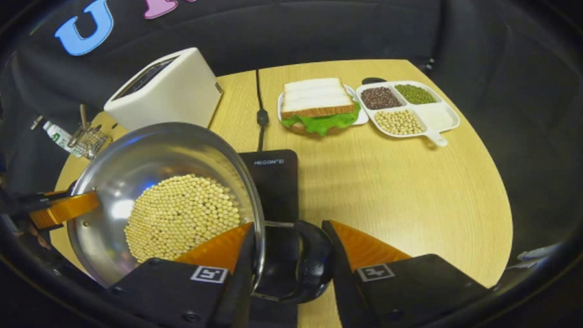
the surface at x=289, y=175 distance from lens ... 8.2 in
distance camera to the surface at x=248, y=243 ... 4.2 in
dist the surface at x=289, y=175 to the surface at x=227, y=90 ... 11.6 in
